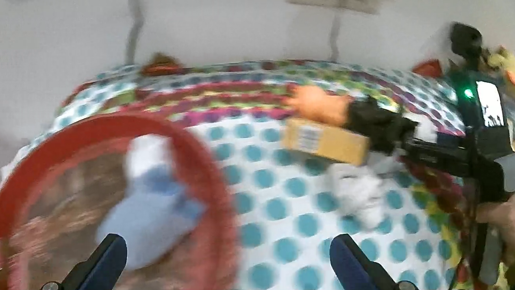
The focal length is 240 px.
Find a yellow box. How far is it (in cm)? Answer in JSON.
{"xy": [339, 144], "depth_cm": 22.2}
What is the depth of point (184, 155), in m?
0.27
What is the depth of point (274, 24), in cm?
35.7
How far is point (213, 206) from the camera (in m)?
0.23
